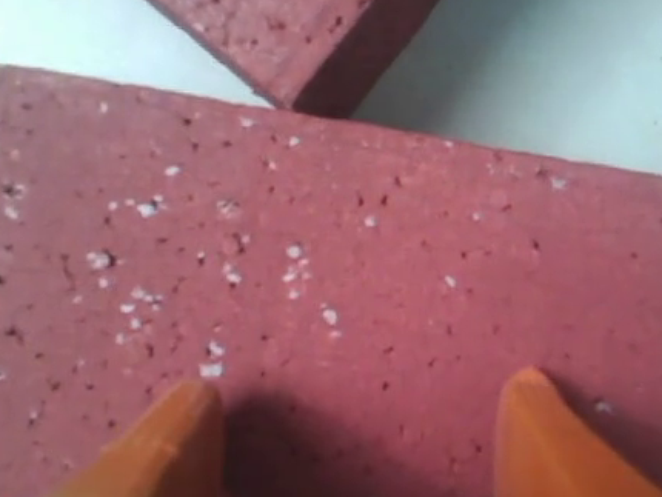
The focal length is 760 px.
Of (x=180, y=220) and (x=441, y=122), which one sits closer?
(x=180, y=220)

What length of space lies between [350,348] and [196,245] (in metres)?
0.03

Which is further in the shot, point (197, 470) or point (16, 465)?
point (16, 465)

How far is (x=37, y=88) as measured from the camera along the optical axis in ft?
0.44

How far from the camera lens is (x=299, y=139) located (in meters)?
0.13

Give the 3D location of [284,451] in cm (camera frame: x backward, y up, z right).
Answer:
(-12.5, -3.3, -0.8)

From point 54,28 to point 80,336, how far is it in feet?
0.30

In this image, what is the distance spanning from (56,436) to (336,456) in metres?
0.05

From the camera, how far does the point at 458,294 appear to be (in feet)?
0.40

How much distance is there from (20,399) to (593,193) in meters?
0.10

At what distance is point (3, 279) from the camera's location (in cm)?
13.3

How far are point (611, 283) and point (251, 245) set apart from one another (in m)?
0.06

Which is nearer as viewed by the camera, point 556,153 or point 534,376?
point 534,376

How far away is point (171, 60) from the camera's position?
7.24 inches

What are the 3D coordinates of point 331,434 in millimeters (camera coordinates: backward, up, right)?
(-124, -30, 0)

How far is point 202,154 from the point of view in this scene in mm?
129

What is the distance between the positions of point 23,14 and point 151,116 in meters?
0.08

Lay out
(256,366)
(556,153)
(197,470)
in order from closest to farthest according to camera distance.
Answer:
(197,470) < (256,366) < (556,153)

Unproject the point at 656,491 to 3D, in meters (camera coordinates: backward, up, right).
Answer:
(-0.085, -0.027, 0.037)

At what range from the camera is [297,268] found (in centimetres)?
12.6

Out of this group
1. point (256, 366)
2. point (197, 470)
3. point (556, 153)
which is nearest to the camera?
point (197, 470)

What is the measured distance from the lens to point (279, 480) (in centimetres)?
12.5

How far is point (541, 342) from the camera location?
0.12m
